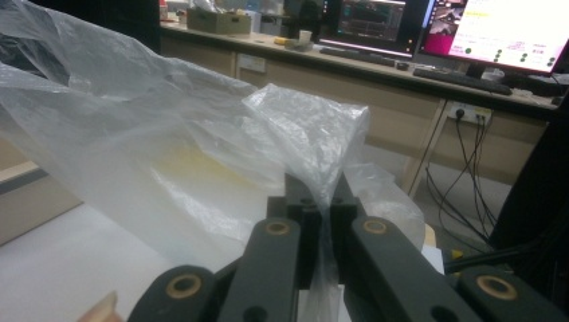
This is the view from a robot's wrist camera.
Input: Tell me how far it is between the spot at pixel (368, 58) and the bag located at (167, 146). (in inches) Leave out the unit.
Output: 68.6
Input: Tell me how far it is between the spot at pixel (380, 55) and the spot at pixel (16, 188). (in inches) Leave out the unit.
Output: 74.5
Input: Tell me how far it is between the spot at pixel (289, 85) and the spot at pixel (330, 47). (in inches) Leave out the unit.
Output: 16.6
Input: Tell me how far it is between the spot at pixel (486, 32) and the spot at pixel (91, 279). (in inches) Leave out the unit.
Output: 72.8
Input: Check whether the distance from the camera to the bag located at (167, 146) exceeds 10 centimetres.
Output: Yes
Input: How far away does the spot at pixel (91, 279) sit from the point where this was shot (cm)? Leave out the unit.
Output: 33.9
